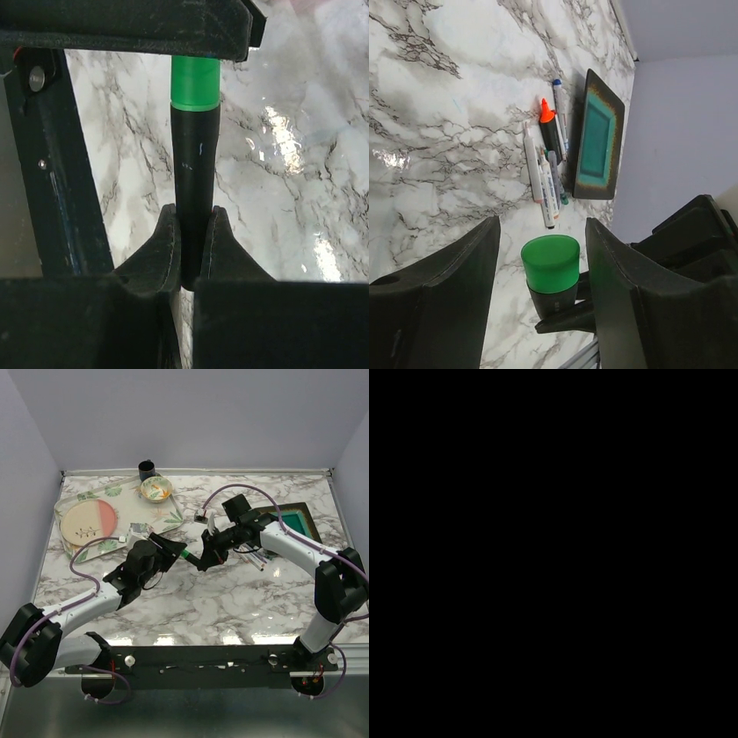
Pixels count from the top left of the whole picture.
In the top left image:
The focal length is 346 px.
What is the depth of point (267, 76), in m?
0.261
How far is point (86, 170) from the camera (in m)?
0.371
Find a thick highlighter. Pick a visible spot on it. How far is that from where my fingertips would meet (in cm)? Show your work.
Where the fingertips would meet: at (199, 215), depth ~ 14.9 cm
Thick highlighter: at (195, 163), depth ~ 11.5 cm
Forward = object depth - fingertip depth = 11.5 - 14.9 = -3.4 cm
Right of the fingertips ~ 0.0 cm
Down from the fingertips ~ -2.2 cm
Straight-line distance = sqrt(forward**2 + right**2 + down**2) = sqrt((-3.4)**2 + 0.0**2 + (-2.2)**2) = 4.0 cm
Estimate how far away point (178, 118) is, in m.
0.111
